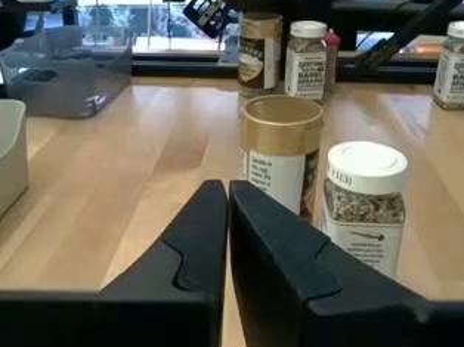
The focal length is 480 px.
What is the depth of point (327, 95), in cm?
67.6
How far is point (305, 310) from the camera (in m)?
0.058
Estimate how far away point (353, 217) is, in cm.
27.0
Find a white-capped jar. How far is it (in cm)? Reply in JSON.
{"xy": [367, 167], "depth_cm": 26.8}
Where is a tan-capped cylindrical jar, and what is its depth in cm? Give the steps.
Location: (281, 120)
Edge pixels: (241, 152), (318, 161)
Size in pixels = √((318 - 241)² + (161 - 152)²) = 78 px
True size ≈ 5.5 cm
Depth = focal length × true size / size in pixels = 480 × 5.5 / 78 = 33.8 cm
